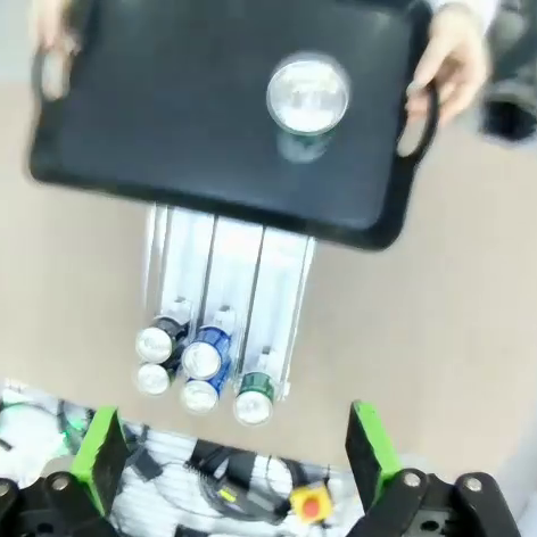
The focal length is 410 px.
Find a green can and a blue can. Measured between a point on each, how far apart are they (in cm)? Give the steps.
Green can: pixel (256, 397), depth ≈ 52.6 cm
Blue can: pixel (203, 358), depth ≈ 52.9 cm
Gap in the image plane ≈ 8.6 cm
Depth gap = 52.9 - 52.6 = 0.3 cm
Total distance = sqrt(gap in the image plane^2 + depth gap^2) = sqrt(8.6^2 + 0.3^2) = 8.6 cm
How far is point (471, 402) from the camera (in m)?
0.63
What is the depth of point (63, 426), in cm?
88.2
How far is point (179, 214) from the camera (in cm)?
63.8
